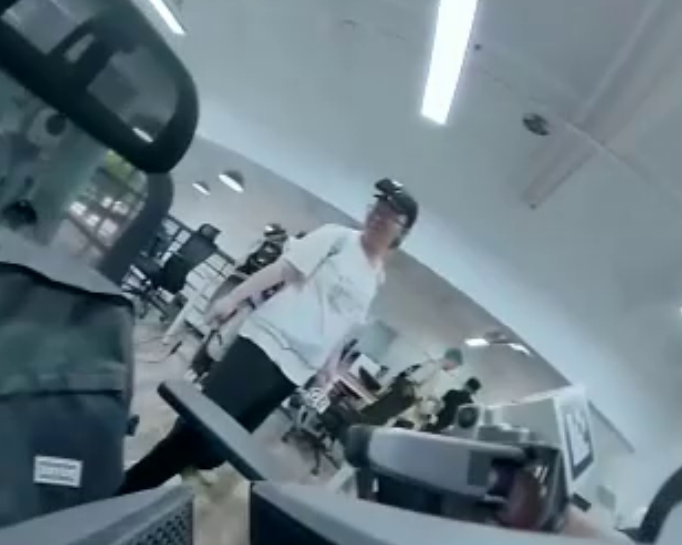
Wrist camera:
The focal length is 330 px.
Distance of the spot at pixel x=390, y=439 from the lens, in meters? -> 0.188 m
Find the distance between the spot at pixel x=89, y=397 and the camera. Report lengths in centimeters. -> 25.1 cm
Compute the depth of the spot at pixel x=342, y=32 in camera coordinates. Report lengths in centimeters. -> 314.4 cm
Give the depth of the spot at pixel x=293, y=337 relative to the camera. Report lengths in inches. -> 49.0 in
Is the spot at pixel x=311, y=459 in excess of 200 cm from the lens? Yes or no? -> Yes
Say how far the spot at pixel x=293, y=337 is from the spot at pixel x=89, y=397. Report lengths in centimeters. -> 100.4 cm
